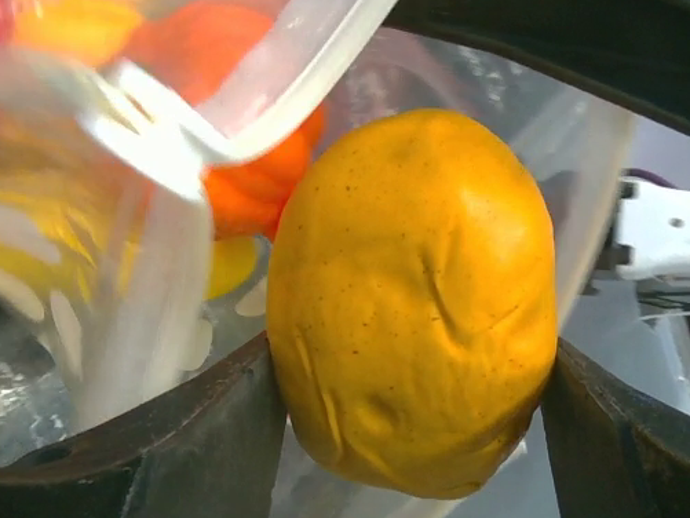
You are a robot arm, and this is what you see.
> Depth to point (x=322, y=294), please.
The range from the camera to point (x=322, y=294) is 110 mm.
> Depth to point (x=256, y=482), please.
The range from the camera to point (x=256, y=482) is 120 mm.
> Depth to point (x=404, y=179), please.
The range from the camera to point (x=404, y=179) is 106 mm.
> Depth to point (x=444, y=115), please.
The range from the camera to point (x=444, y=115) is 112 mm.
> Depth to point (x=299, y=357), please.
The range from the camera to point (x=299, y=357) is 115 mm.
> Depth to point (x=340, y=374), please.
The range from the camera to point (x=340, y=374) is 111 mm.
